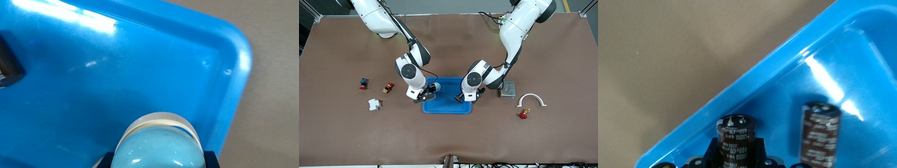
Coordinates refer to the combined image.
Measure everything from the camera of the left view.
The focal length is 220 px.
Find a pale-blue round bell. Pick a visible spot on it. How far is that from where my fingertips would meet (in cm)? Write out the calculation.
Where the fingertips would meet: at (159, 160), depth ≈ 16.4 cm
Pale-blue round bell: at (157, 167), depth ≈ 11.3 cm
Ahead = object depth - fingertip depth = 11.3 - 16.4 = -5.1 cm
Right of the fingertips ≈ 0.2 cm
Down from the fingertips ≈ -1.5 cm
Distance = sqrt(ahead^2 + right^2 + down^2) = sqrt((-5.1)^2 + 0.2^2 + (-1.5)^2) = 5.3 cm
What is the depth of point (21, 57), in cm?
23.9
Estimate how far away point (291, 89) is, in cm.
22.1
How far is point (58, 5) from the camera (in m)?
0.230
